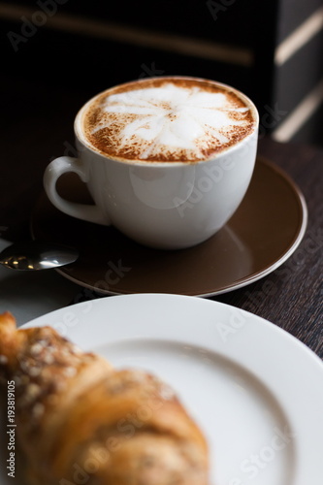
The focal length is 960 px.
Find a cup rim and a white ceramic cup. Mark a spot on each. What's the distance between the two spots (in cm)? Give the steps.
Cup rim: at (157, 162), depth ~ 50.1 cm
White ceramic cup: at (158, 191), depth ~ 51.0 cm
Difference in the image plane ~ 1.5 cm
Depth difference = 51.0 - 50.1 = 0.9 cm
Distance = sqrt(difference in the image plane**2 + depth difference**2) = sqrt(1.5**2 + 0.9**2) = 1.7 cm
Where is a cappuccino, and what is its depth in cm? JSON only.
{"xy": [167, 119], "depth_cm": 52.8}
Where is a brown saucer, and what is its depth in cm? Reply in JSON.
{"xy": [184, 267], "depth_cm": 53.2}
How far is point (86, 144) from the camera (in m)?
0.52
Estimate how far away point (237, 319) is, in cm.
47.4
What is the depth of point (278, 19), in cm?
71.3
